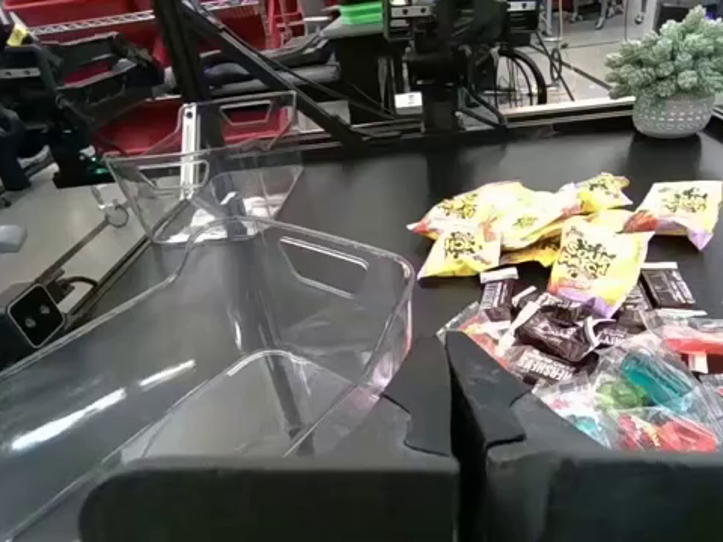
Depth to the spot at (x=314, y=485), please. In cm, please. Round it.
~4 cm
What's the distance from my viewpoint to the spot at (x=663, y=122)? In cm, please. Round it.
~62 cm
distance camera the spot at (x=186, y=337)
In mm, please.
~374 mm
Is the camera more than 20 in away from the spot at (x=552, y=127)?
yes
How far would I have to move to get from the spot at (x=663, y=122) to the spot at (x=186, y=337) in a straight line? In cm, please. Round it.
~63 cm
